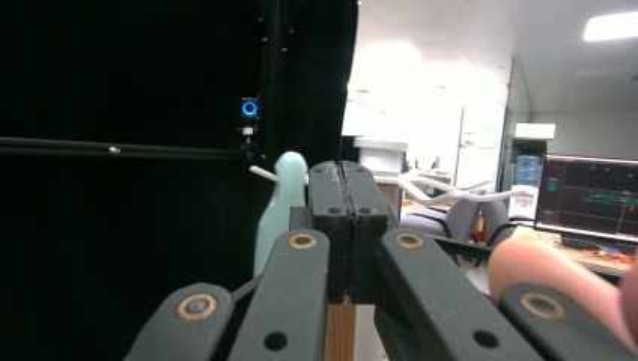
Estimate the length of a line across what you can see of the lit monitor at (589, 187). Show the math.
True size ≈ 31.4 cm
Edges: (586, 231), (591, 159)
Size in the image = √((591 - 586)² + (231 - 159)²) = 72 px
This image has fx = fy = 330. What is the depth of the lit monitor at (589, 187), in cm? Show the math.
Depth = focal length × true size / size in the image = 330 × 31.4 / 72 = 143.9 cm
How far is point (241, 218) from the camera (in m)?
1.436
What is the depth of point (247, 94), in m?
1.391
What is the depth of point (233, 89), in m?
1.333
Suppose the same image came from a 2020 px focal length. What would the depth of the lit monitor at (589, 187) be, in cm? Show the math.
Depth = focal length × true size / size in the image = 2020 × 31.4 / 72 = 880.9 cm
